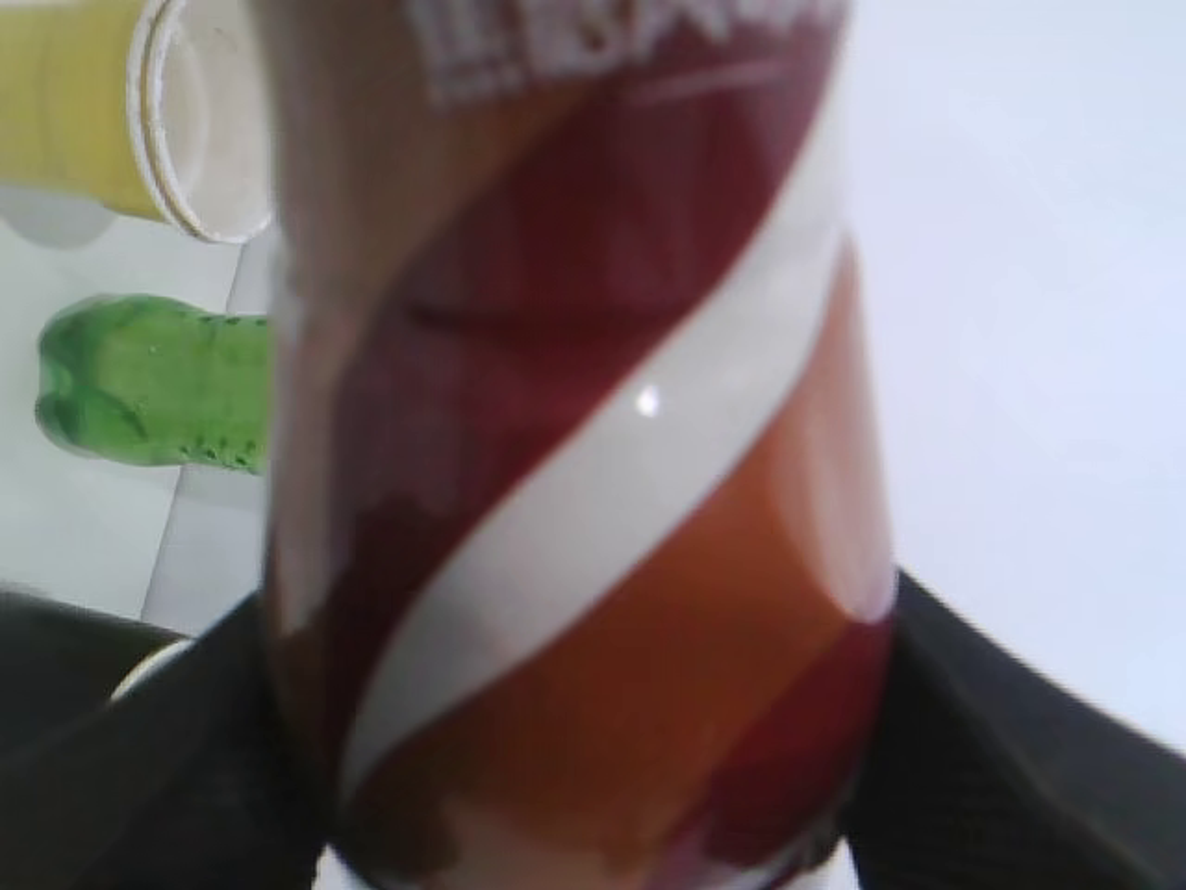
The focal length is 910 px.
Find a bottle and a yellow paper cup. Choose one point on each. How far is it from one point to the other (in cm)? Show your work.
Bottle: at (154, 381), depth ~ 33.4 cm
Yellow paper cup: at (134, 106), depth ~ 24.3 cm
Difference across the image ~ 8.0 cm
Depth difference = 33.4 - 24.3 = 9.1 cm
Straight-line distance = sqrt(difference across the image**2 + depth difference**2) = sqrt(8.0**2 + 9.1**2) = 12.1 cm
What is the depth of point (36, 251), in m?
0.324
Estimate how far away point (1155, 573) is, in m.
0.461
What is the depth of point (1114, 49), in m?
0.432
